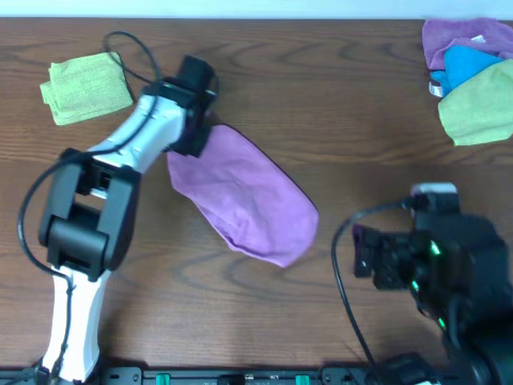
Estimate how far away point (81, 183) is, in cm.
57.5
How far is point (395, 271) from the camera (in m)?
0.573
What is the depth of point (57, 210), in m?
0.543
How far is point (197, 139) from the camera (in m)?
0.882
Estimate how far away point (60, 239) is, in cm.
54.9
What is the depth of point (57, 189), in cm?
53.9
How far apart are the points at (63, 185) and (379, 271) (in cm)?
37.4
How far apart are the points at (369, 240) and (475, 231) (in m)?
0.141
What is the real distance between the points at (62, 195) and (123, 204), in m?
0.071
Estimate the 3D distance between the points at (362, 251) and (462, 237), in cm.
14.9
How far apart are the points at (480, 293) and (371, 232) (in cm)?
15.3
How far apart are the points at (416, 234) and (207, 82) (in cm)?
40.7
